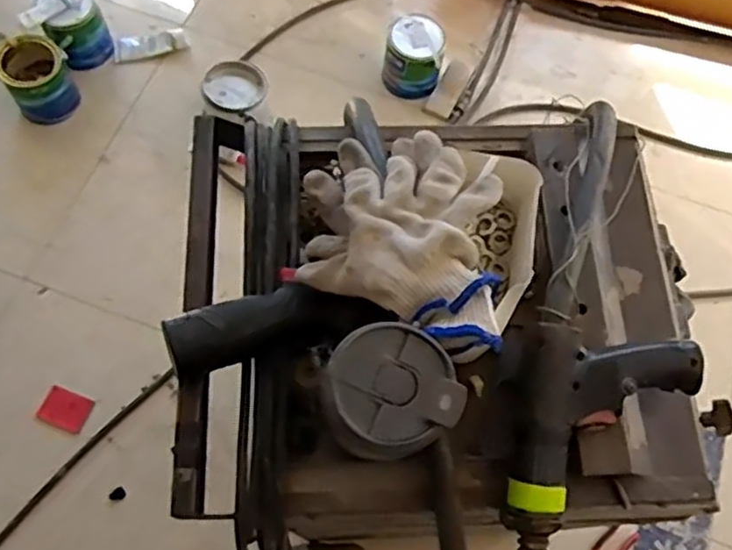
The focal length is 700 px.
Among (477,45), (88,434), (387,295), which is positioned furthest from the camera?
(477,45)

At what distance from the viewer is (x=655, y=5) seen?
1.96 m

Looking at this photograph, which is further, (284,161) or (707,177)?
(707,177)

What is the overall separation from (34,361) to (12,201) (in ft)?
1.38

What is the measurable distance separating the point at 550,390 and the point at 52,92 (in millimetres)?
1539

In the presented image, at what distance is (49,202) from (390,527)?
1.11 meters

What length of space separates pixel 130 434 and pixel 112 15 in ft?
3.69

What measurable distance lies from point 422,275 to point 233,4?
1720mm

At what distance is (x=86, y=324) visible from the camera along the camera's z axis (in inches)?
62.00

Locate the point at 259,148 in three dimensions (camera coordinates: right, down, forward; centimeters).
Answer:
(-10.6, -12.5, 69.0)

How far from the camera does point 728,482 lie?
1.56 metres

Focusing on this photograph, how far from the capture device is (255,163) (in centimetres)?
67.6

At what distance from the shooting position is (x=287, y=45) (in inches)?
76.11

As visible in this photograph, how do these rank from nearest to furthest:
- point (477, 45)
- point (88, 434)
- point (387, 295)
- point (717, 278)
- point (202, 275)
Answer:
point (387, 295)
point (202, 275)
point (88, 434)
point (717, 278)
point (477, 45)

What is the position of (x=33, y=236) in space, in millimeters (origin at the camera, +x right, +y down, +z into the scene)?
(-781, -90, 1643)

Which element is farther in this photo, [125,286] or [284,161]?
[125,286]

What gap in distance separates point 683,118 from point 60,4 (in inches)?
63.20

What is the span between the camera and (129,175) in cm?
174.7

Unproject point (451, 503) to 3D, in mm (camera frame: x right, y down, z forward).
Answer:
(72, 192, 582)

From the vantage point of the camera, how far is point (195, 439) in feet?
1.90

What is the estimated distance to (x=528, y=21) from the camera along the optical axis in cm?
203.8

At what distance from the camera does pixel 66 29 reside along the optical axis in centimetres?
170.8
